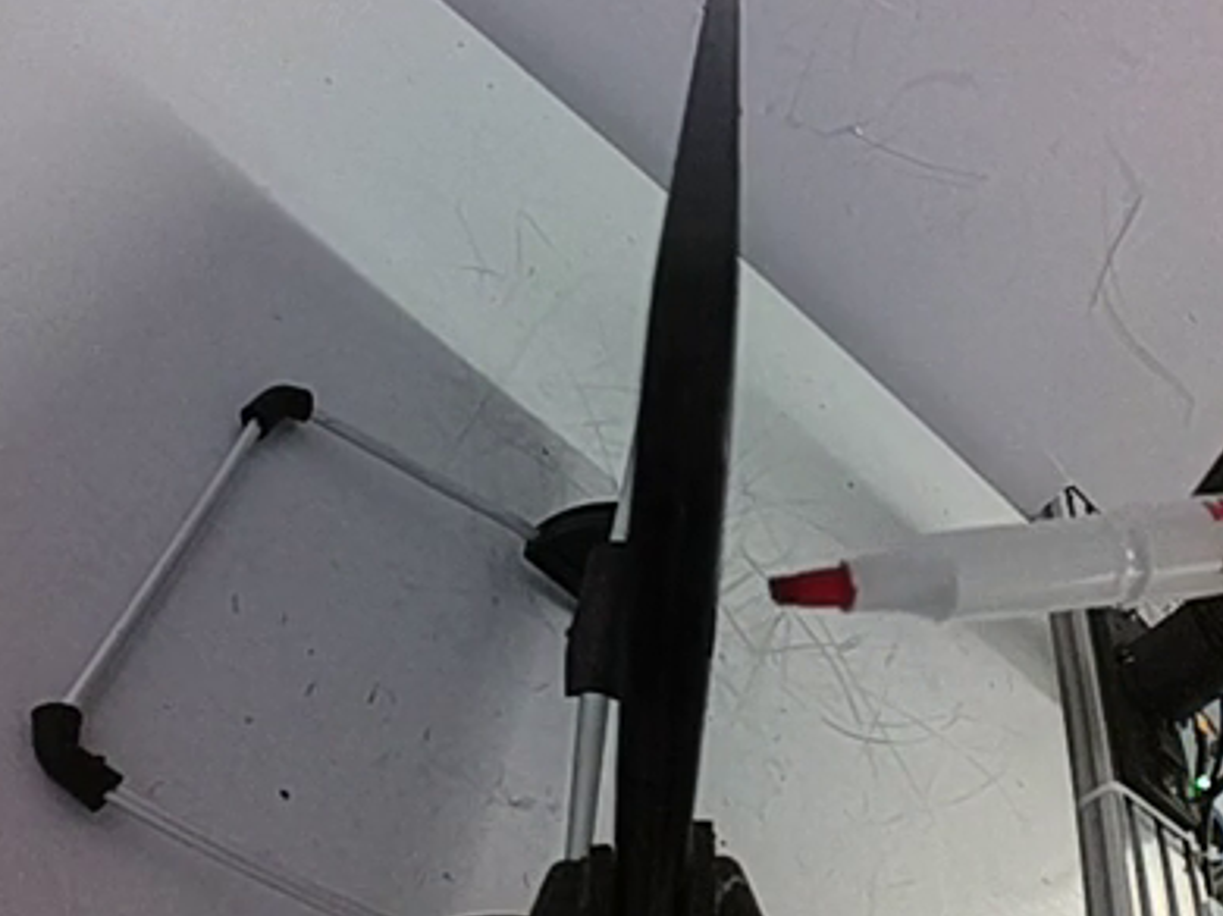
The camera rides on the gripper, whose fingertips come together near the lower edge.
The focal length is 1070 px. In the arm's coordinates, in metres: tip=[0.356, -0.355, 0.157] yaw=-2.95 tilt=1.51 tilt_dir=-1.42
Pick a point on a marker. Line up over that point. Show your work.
Marker: pixel (1205, 544)
Where the gripper would land: below the picture
Gap right in the picture ≈ 0.024 m
Gap up in the picture ≈ 0.015 m
Picture right, in the arm's axes = (cos(yaw), sin(yaw)) = (cos(-2.95), sin(-2.95)) = (-0.982, -0.190)
Picture up, in the arm's axes = (-sin(yaw), cos(yaw)) = (0.190, -0.982)
Move = gap right × picture right + gap up × picture up = 0.024 × (-0.982, -0.190) + 0.015 × (0.190, -0.982) = (-0.021, -0.019) m
New position = tip + move = (0.356, -0.355) + (-0.021, -0.019) = (0.335, -0.374) m
Distance to move = √((-0.021)² + (-0.019)²) = 0.028 m
Lined up before moving (within 0.02 m)? 0.028 ≥ 0.02, so no
